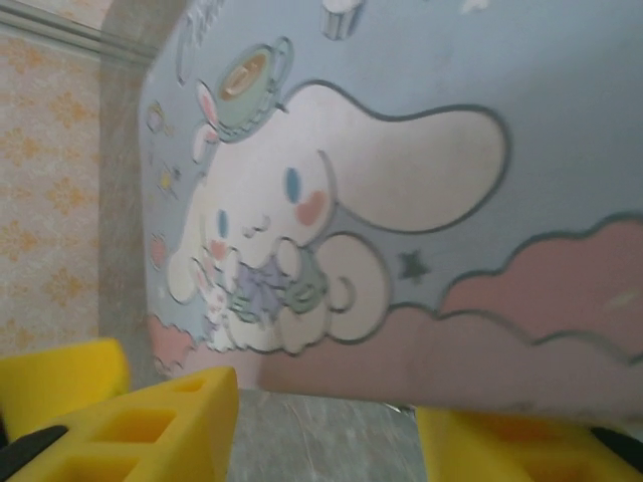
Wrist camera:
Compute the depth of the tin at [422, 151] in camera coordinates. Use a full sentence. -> In camera coordinates, the tin at [422, 151] has a depth of 6.1 centimeters.
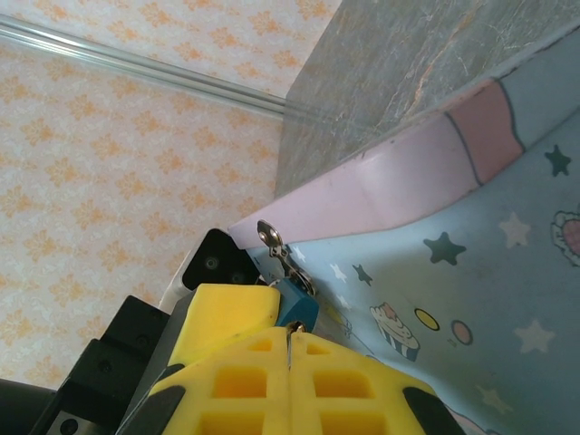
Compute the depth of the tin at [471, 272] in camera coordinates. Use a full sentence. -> In camera coordinates, the tin at [471, 272] has a depth of 7.0 centimeters.
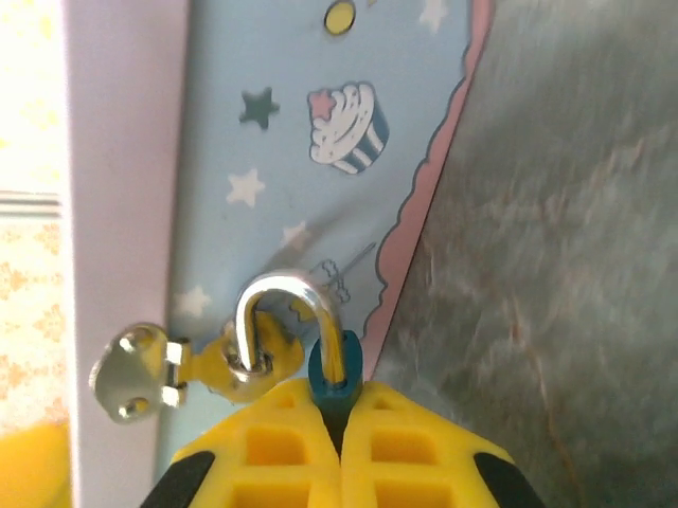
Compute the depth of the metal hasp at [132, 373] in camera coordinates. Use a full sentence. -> In camera coordinates, the metal hasp at [132, 373] has a depth of 8.1 centimeters.
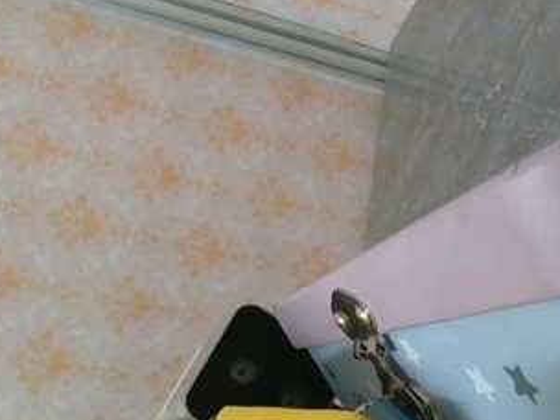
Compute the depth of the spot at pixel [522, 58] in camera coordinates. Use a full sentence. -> In camera coordinates, the spot at pixel [522, 58] has a depth of 43.6 centimeters.
